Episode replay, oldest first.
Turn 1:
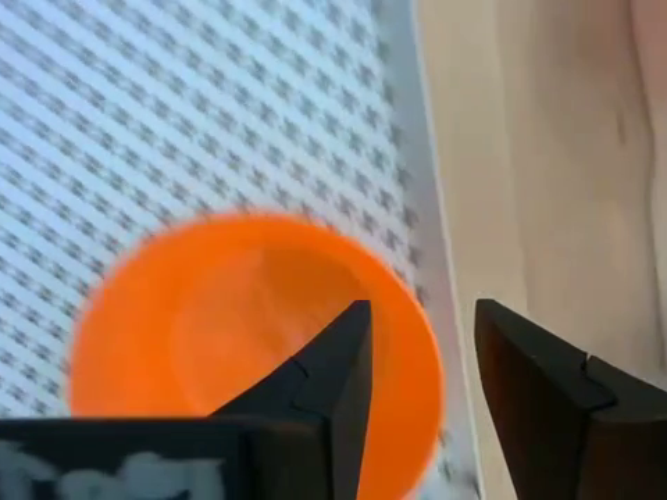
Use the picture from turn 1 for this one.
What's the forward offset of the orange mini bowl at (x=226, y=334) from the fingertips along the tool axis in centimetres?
Approximately 6.0 cm

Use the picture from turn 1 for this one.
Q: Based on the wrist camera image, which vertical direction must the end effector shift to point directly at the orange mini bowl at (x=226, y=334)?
Down

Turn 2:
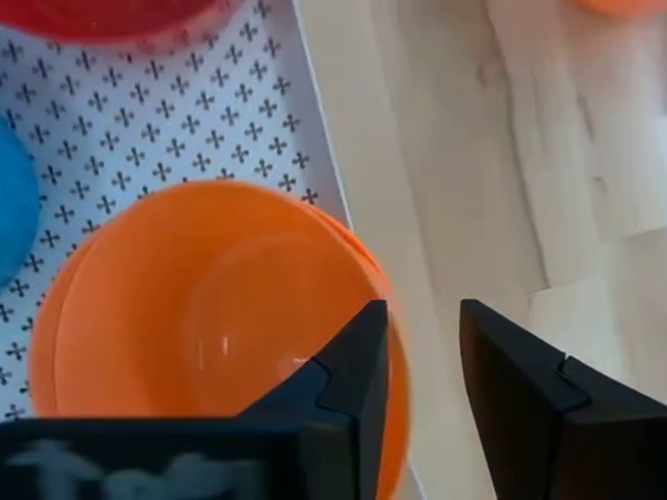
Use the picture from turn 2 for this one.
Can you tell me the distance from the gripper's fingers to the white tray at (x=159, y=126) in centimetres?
Approximately 14.5 cm

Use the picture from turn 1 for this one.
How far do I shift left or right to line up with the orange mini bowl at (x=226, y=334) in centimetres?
Left 7.6 cm

